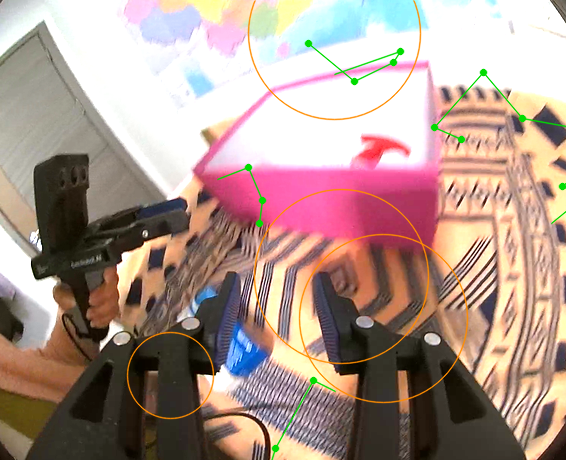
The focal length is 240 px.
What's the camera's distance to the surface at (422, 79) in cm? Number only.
23.2
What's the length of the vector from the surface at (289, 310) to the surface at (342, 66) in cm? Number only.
38.8
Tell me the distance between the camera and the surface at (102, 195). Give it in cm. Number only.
102.1
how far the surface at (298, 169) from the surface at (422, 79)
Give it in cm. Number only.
24.9
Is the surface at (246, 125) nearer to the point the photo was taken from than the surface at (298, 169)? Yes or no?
no
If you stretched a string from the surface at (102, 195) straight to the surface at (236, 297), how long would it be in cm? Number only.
136.9
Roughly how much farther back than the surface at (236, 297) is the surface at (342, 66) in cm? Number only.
22.4
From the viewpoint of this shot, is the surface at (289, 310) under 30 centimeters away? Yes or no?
yes
